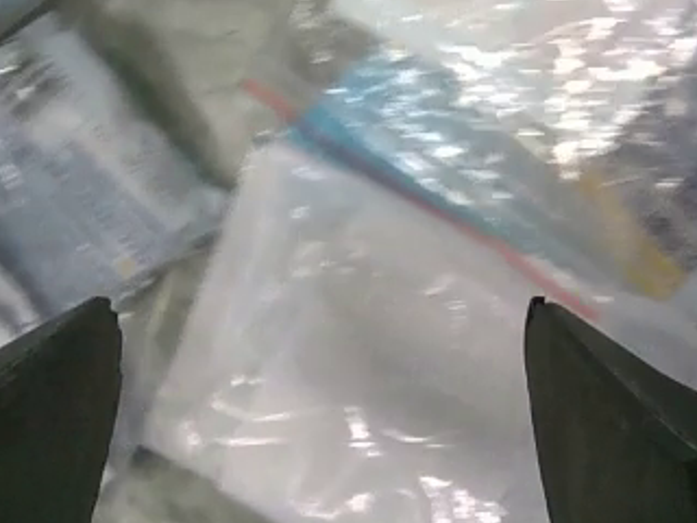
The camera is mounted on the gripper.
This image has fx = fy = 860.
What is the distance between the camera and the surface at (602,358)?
4.4 inches
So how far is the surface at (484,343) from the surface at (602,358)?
3.1 inches
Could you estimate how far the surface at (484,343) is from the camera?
7.5 inches
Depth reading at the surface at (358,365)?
7.9 inches
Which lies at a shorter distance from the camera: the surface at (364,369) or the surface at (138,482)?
the surface at (364,369)
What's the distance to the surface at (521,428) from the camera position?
7.7 inches
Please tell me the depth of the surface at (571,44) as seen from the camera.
6.6 inches
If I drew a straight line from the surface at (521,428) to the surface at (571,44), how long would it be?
3.4 inches
